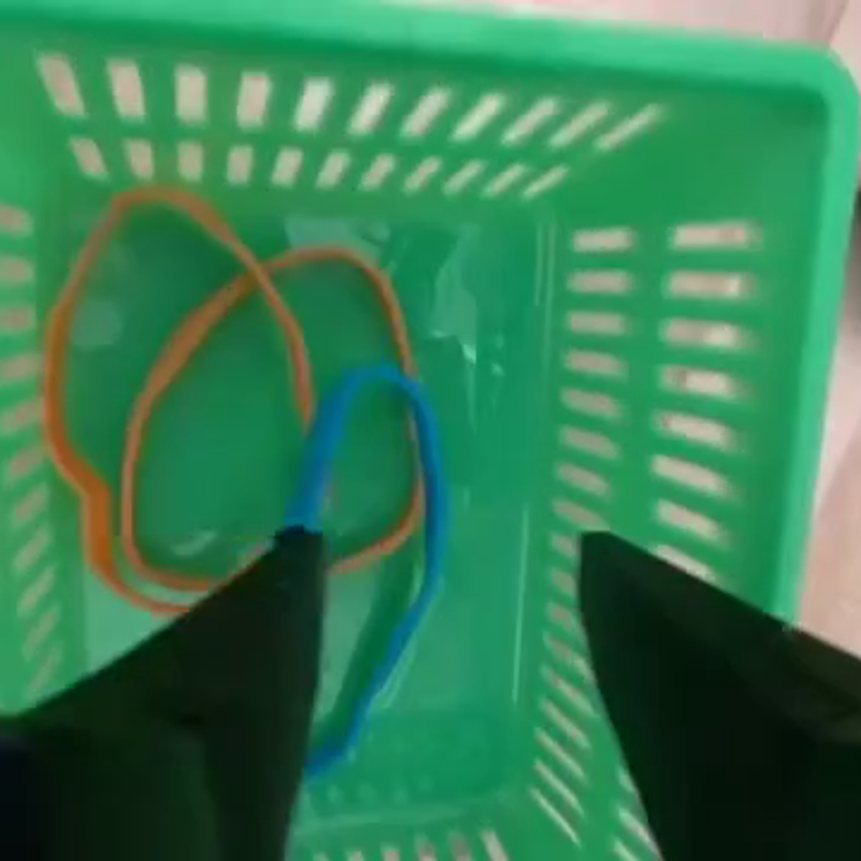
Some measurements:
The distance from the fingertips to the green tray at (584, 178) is 0.06 meters.
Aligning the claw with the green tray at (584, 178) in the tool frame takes 0.02 meters to the right and 0.05 meters up.
